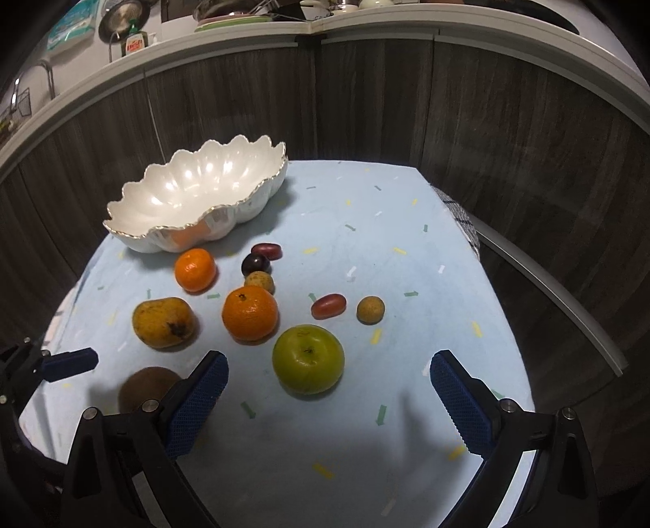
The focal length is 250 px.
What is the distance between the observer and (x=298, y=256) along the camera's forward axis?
266 mm

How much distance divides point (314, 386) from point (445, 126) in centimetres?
44.5

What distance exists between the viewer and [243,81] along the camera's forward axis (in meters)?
0.447

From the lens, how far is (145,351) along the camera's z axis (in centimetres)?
18.5

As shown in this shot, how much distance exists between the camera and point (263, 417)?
154 millimetres

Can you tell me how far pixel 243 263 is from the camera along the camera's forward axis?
0.238 metres

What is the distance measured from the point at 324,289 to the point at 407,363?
10.1 cm

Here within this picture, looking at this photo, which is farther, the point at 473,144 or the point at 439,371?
the point at 473,144

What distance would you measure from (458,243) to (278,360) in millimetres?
237

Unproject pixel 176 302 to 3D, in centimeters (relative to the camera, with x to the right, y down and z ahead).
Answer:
(-13.1, 2.0, 18.7)

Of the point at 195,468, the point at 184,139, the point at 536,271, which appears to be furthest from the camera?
the point at 184,139

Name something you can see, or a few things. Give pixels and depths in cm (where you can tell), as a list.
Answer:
- green apple (308, 358): 14.6 cm
- cloth-covered table (366, 228): 29.4 cm
- red grape (329, 306): 20.7 cm
- metal rail (549, 293)

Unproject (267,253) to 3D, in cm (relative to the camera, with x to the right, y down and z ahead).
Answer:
(-6.4, -2.7, 25.7)

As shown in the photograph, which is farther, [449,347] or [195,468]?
[449,347]

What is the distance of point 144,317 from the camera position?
0.175 meters

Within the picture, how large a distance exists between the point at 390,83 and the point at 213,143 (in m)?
0.364

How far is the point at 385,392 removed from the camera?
6.50 inches

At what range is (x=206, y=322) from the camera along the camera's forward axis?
0.690 ft
